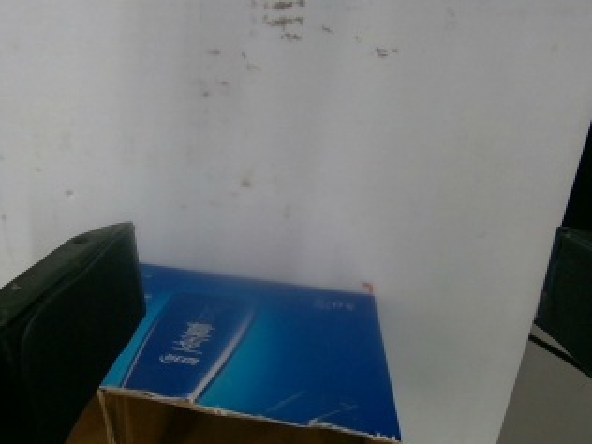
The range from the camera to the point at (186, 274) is 35.1 cm.
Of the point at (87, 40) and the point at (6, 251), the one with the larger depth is the point at (6, 251).
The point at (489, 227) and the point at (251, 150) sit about 20.2 cm from each other.
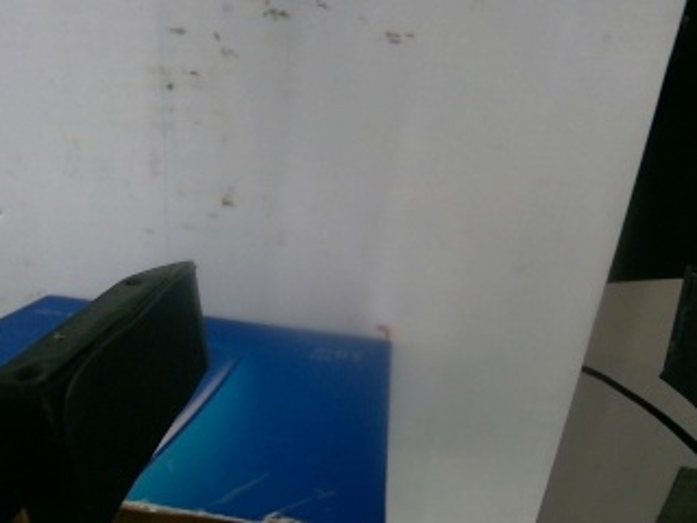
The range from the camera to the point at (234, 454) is 21.5 cm.
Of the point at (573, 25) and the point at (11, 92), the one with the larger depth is the point at (11, 92).
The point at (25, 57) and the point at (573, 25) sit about 32.4 cm from each other.
